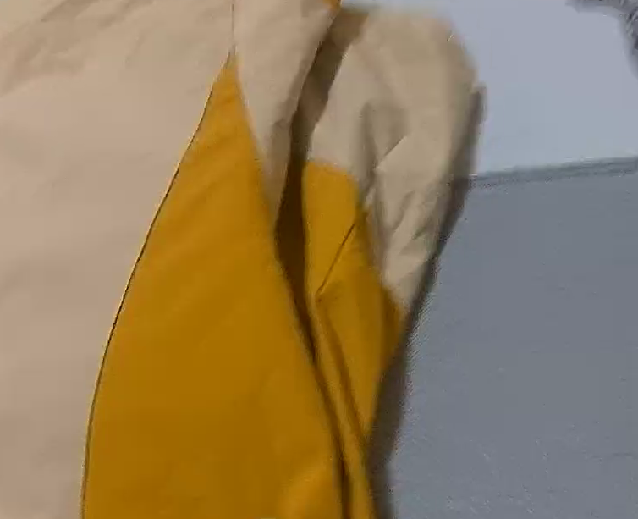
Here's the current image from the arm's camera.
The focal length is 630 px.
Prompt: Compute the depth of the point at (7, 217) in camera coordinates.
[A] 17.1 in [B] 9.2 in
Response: B

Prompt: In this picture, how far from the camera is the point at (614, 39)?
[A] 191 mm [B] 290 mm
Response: B

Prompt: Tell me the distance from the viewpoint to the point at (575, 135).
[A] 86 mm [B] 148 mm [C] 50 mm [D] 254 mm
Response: D

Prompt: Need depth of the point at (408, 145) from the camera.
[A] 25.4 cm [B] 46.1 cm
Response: A

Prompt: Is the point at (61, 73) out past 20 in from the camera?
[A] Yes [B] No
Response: B

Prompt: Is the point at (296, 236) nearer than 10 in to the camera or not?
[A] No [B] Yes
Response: B

